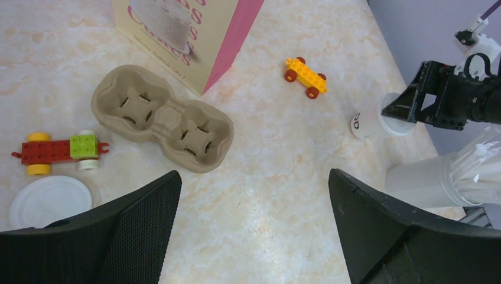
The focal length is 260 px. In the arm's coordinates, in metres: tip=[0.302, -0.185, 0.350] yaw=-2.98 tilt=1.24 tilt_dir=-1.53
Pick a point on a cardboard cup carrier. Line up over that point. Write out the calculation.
Cardboard cup carrier: pixel (162, 127)
Where the gripper would land: (190, 215)
Gap right in the picture ~ -0.062 m
Gap up in the picture ~ 0.124 m
Picture right, in the arm's axes = (cos(yaw), sin(yaw)) = (cos(-2.98), sin(-2.98)) = (-0.987, -0.161)
Picture up, in the arm's axes = (-sin(yaw), cos(yaw)) = (0.161, -0.987)
Move = gap right * picture right + gap up * picture up = -0.062 * (-0.987, -0.161) + 0.124 * (0.161, -0.987) = (0.081, -0.112) m
Goal = tip + move = (0.302, -0.185) + (0.081, -0.112) = (0.383, -0.297) m
Length of the move = sqrt(0.081**2 + (-0.112)**2) = 0.138 m
Lined up already (within 0.02 m)? 0.138 >= 0.02, so no
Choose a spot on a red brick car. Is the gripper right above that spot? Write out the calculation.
Red brick car: pixel (56, 152)
Where the gripper would land: (190, 215)
Gap right in the picture ~ -0.208 m
Gap up in the picture ~ 0.081 m
Picture right, in the arm's axes = (cos(yaw), sin(yaw)) = (cos(-2.98), sin(-2.98)) = (-0.987, -0.161)
Picture up, in the arm's axes = (-sin(yaw), cos(yaw)) = (0.161, -0.987)
Move = gap right * picture right + gap up * picture up = -0.208 * (-0.987, -0.161) + 0.081 * (0.161, -0.987) = (0.218, -0.046) m
Goal = tip + move = (0.302, -0.185) + (0.218, -0.046) = (0.520, -0.231) m
Length of the move = sqrt(0.218**2 + (-0.046)**2) = 0.223 m
Lined up (within 0.02 m)? 0.223 >= 0.02, so no
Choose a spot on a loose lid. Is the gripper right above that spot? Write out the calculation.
Loose lid: pixel (47, 201)
Where the gripper would land: (190, 215)
Gap right in the picture ~ -0.206 m
Gap up in the picture ~ 0.012 m
Picture right, in the arm's axes = (cos(yaw), sin(yaw)) = (cos(-2.98), sin(-2.98)) = (-0.987, -0.161)
Picture up, in the arm's axes = (-sin(yaw), cos(yaw)) = (0.161, -0.987)
Move = gap right * picture right + gap up * picture up = -0.206 * (-0.987, -0.161) + 0.012 * (0.161, -0.987) = (0.205, 0.021) m
Goal = tip + move = (0.302, -0.185) + (0.205, 0.021) = (0.507, -0.164) m
Length of the move = sqrt(0.205**2 + 0.021**2) = 0.206 m
Lined up (within 0.02 m)? 0.206 >= 0.02, so no
